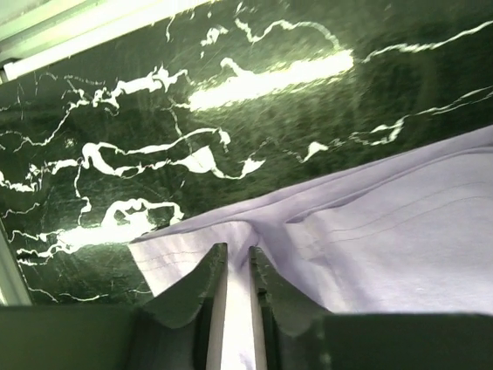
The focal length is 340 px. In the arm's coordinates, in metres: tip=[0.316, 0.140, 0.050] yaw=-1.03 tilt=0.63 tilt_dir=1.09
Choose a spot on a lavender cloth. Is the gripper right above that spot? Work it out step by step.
Lavender cloth: at (408, 231)
Where the gripper would land: (260, 230)
Gap right in the image ≈ 0.069 m
Gap up in the image ≈ 0.011 m
Image right, in the arm's axes = (cos(yaw), sin(yaw)) = (cos(-1.03), sin(-1.03)) = (0.515, -0.857)
Image up, in the arm's axes = (-sin(yaw), cos(yaw)) = (0.857, 0.515)
Move = gap right × image right + gap up × image up = 0.069 × (0.515, -0.857) + 0.011 × (0.857, 0.515) = (0.045, -0.053) m
Target = tip + move = (0.316, 0.140) + (0.045, -0.053) = (0.361, 0.087) m
Distance to move = √(0.045² + (-0.053)²) = 0.070 m
Lined up (within 0.02 m)? 0.070 ≥ 0.02, so no
